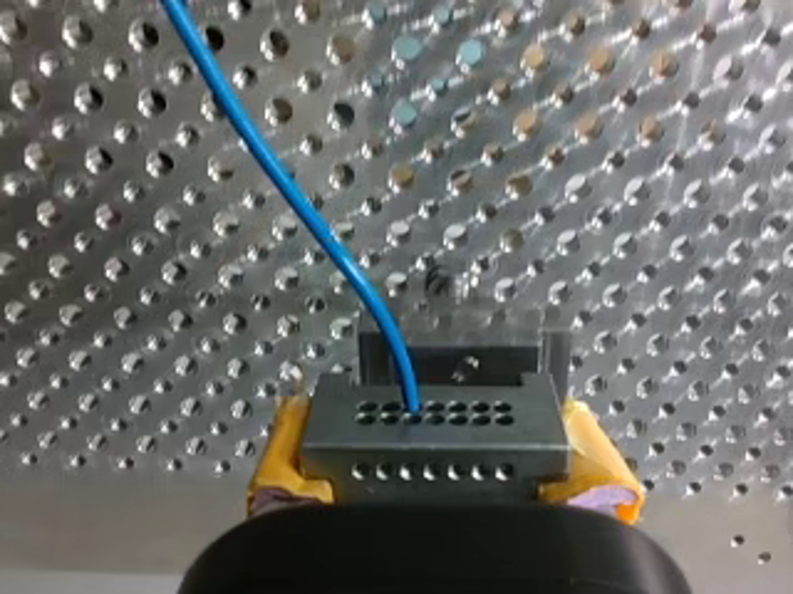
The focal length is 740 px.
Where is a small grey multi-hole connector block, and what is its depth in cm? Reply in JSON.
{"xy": [469, 451], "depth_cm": 11.2}
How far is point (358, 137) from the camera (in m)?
0.249
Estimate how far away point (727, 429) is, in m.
0.310
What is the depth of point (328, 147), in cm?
25.1
